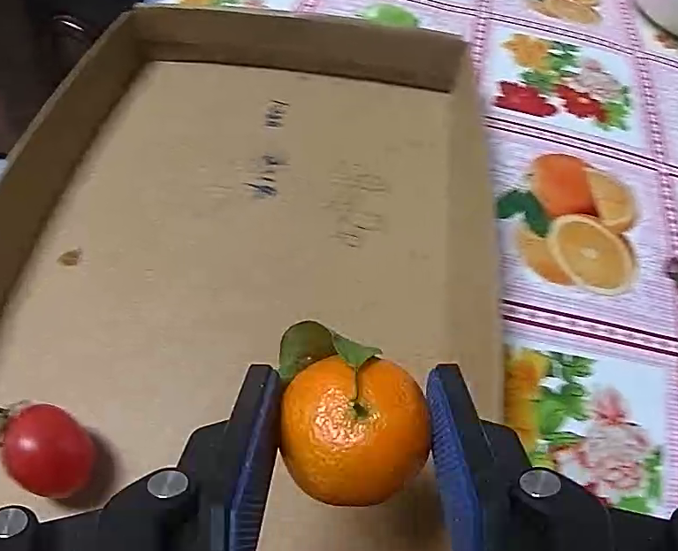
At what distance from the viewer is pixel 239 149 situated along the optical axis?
0.874ft

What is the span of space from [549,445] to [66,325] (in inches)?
7.83

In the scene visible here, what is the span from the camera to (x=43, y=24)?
113.8cm

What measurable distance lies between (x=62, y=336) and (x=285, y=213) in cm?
11.2

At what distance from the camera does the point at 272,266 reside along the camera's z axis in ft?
0.749

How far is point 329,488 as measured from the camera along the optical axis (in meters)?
0.107

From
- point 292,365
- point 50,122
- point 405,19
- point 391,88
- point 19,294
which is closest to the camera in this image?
point 292,365

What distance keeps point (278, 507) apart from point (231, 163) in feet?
0.534

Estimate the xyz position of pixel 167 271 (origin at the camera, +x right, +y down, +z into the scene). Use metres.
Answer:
(-0.073, -0.001, 0.225)

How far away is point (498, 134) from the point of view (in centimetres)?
28.7

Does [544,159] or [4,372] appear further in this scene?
[544,159]

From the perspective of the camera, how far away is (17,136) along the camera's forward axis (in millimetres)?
1261

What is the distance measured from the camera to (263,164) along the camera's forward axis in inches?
10.31

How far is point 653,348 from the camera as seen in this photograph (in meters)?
0.213

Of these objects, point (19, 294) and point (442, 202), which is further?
point (442, 202)

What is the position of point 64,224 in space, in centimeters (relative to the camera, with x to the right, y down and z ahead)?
(-13.2, -2.3, 23.7)

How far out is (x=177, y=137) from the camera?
0.890 feet

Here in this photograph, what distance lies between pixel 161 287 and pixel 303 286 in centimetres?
6.0

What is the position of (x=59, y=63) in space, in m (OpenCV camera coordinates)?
(-0.742, -0.545, 1.225)

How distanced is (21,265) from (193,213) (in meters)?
0.086

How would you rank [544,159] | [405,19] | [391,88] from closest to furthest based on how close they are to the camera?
[544,159] < [391,88] < [405,19]

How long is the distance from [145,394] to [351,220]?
116 millimetres

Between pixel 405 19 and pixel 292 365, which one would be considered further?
pixel 405 19
